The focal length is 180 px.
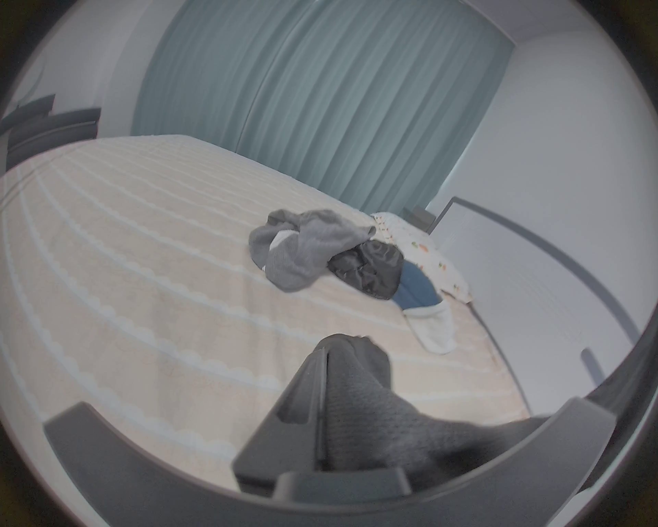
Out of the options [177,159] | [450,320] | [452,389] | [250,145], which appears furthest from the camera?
[250,145]

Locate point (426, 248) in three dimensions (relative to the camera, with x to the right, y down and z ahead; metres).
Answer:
(0.411, -0.060, 0.682)

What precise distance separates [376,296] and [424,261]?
372 mm

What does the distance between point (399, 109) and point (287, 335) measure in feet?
5.324

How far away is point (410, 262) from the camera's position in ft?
1.413

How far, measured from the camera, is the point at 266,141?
1224 mm

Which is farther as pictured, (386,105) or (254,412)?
(386,105)

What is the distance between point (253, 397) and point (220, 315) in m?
0.105

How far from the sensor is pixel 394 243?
763 mm

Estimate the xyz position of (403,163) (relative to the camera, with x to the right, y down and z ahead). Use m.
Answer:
(0.627, -0.822, 1.275)

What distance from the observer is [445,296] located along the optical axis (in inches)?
25.53

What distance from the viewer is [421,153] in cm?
122.1

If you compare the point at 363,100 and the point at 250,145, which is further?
the point at 250,145

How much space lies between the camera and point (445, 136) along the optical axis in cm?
110.3

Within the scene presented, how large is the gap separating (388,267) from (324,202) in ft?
2.019

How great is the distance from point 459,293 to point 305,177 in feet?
4.361

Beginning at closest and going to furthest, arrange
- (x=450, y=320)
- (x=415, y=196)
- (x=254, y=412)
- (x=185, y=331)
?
(x=254, y=412), (x=185, y=331), (x=450, y=320), (x=415, y=196)

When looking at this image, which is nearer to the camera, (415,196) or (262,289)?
(262,289)

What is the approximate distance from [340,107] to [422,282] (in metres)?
1.393

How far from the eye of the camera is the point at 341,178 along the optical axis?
1.354 m

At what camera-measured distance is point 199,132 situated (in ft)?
3.793

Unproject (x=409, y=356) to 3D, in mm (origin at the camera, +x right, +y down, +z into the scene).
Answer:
(154, 177, 293)

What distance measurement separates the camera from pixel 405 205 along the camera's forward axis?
1489mm
